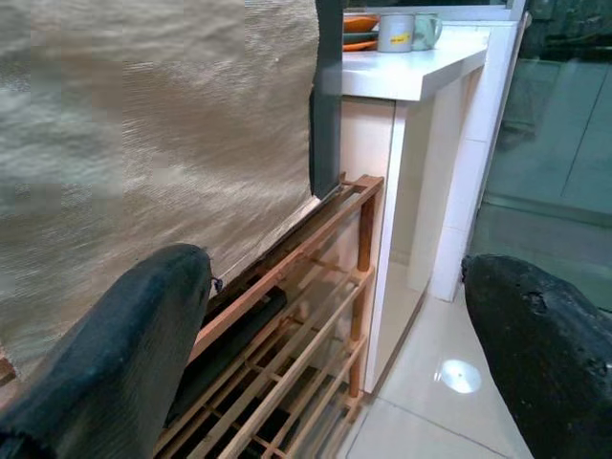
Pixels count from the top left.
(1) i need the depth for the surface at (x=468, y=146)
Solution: From the viewpoint of this photo, the surface at (x=468, y=146) is 101.9 centimeters away.
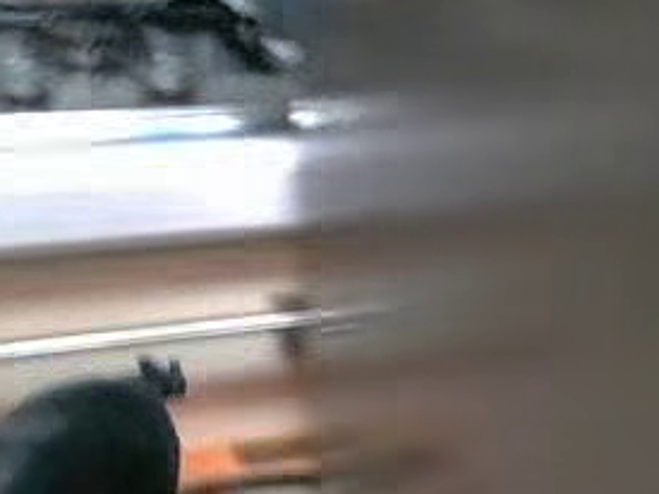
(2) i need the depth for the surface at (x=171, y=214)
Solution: From the viewpoint of this photo, the surface at (x=171, y=214) is 48.0 centimeters away.
